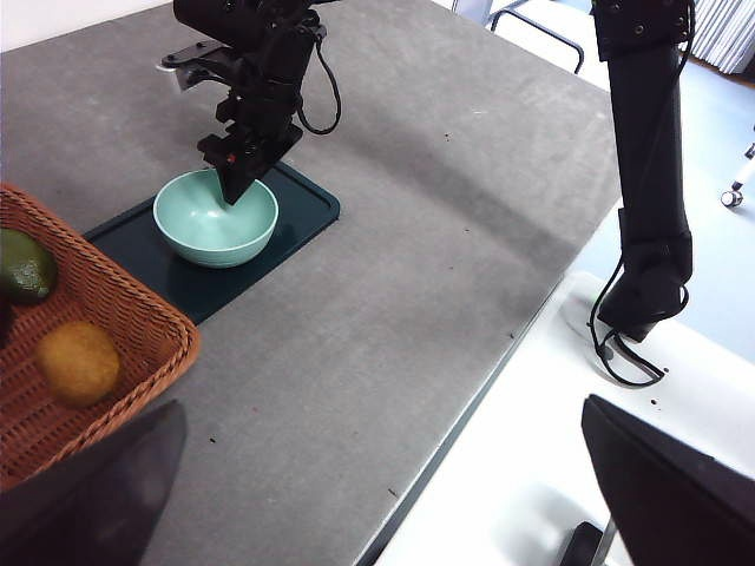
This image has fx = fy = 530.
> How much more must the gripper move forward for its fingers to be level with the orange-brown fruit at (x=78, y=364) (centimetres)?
27 centimetres
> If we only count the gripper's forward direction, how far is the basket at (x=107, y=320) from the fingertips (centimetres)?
34 centimetres
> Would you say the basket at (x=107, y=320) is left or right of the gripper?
left
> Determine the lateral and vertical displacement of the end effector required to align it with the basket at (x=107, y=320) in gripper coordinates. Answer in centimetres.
left 25 centimetres, down 13 centimetres
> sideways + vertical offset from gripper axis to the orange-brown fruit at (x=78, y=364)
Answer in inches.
left 9 inches, down 5 inches
